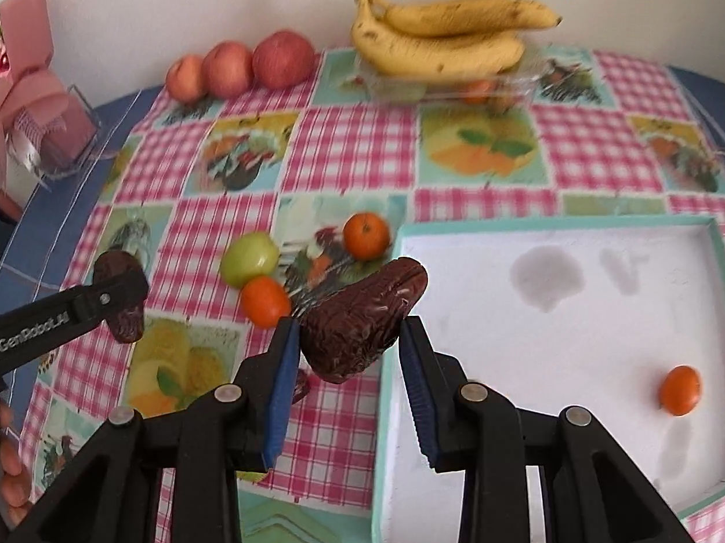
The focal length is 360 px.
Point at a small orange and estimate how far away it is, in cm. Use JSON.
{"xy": [365, 230], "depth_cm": 26.0}
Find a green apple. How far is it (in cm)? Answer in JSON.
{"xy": [252, 257], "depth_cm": 26.4}
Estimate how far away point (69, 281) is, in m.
0.349
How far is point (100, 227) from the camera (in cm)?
38.0
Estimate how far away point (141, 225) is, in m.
0.359
